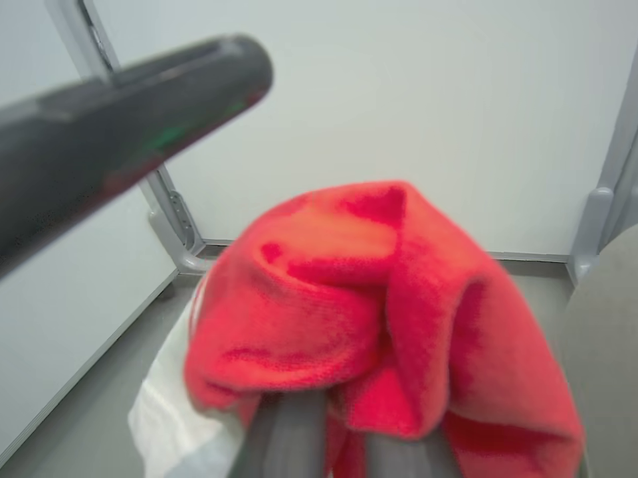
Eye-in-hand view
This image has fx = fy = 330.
- estimated depth of pixel (57,323) (mm): 621
- pixel (167,173) depth value (mm): 919
- distance camera to pixel (67,326) (mm): 638
- line length pixel (555,275) to pixel (57,323) (mm): 1071
